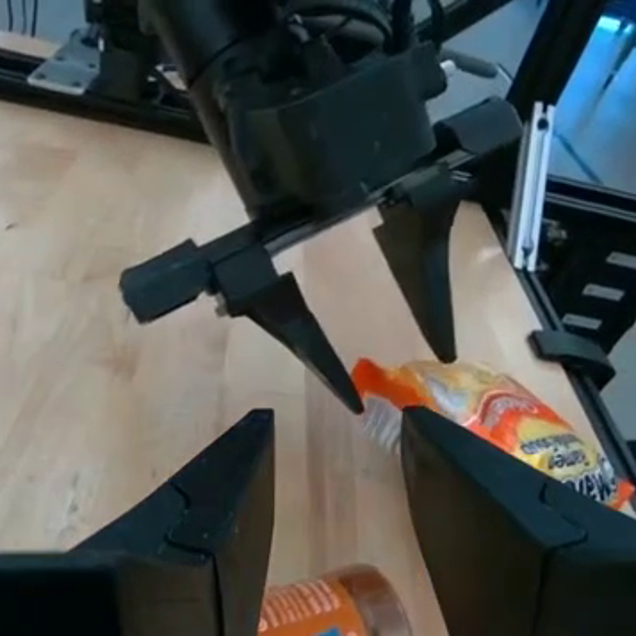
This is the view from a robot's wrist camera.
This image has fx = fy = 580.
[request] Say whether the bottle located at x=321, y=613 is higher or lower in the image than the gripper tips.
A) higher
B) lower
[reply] B) lower
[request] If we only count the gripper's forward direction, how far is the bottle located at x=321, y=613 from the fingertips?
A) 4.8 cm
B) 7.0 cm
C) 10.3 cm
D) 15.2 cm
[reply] A) 4.8 cm
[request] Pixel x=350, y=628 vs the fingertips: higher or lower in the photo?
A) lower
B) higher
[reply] A) lower
